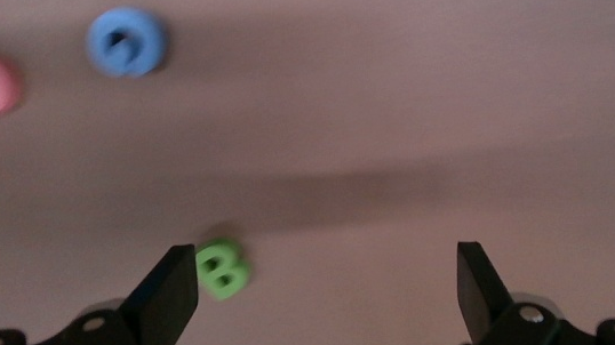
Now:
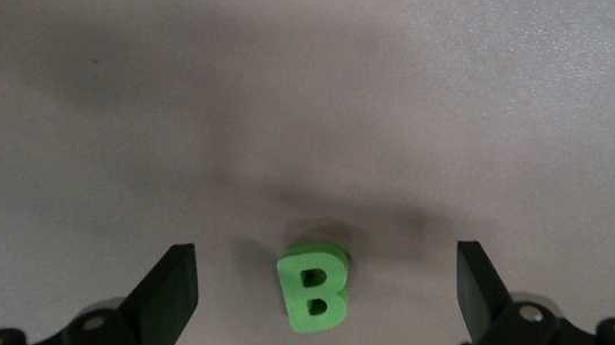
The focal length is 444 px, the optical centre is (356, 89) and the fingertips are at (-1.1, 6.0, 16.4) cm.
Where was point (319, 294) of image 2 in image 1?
[223, 272]
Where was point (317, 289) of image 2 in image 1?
[220, 270]
